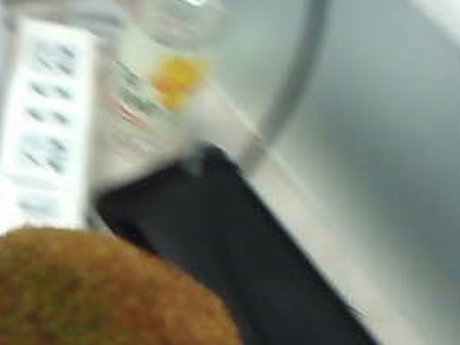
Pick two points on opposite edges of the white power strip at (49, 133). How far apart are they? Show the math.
True span ≈ 5.6 cm
Opposite edges: (1, 127), (89, 138)
Span in the image = √((89 − 1)² + (138 − 127)²) = 89 px
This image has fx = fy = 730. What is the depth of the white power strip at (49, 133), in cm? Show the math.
Distance = focal length × true span / span in the image = 730 × 5.6 / 89 = 45.9 cm
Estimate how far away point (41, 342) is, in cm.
7.8
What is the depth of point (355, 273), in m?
0.526
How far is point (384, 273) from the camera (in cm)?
52.3
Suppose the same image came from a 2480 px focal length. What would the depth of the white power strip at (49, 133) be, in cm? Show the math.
Distance = focal length × true span / span in the image = 2480 × 5.6 / 89 = 156.0 cm
